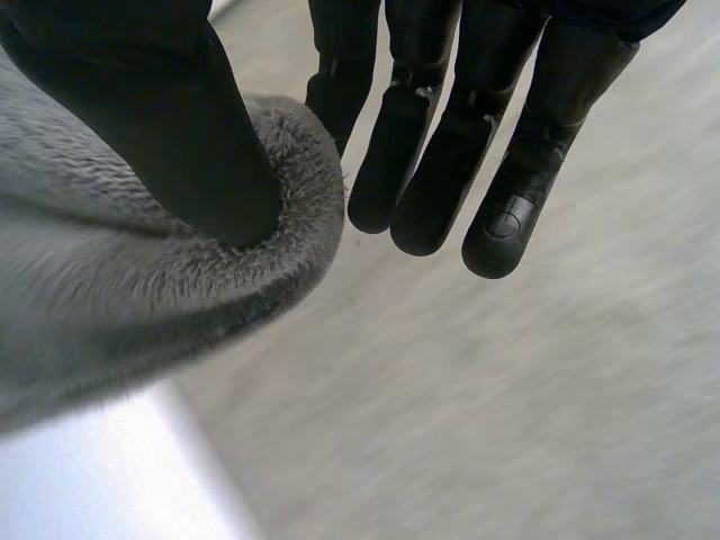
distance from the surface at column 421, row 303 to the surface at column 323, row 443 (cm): 23.9
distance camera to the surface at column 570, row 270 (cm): 59.2
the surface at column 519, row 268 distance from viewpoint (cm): 61.0
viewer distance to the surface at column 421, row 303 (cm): 63.0
